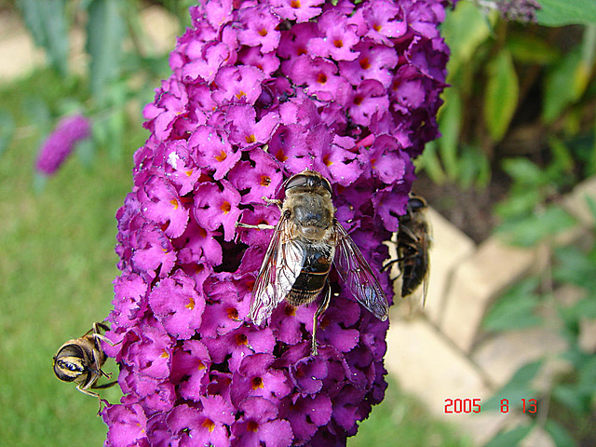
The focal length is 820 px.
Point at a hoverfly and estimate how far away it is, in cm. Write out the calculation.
Position in the image: (310, 255)
Opposite edges: (295, 175), (316, 354)
Apparent size = √((316 − 295)² + (354 − 175)²) = 180 px
True size ≈ 1.9 cm
Distance = focal length × true size / apparent size = 820 × 1.9 / 180 = 8.7 cm
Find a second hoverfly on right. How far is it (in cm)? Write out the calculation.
Position in the image: (413, 249)
Opposite edges: (410, 295), (414, 195)
Apparent size = √((414 − 410)² + (295 − 195)²) = 100 px
True size ≈ 1.2 cm
Distance = focal length × true size / apparent size = 820 × 1.2 / 100 = 9.8 cm
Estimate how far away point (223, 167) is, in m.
0.084
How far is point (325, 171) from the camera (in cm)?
8.5
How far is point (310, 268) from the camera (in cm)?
8.5
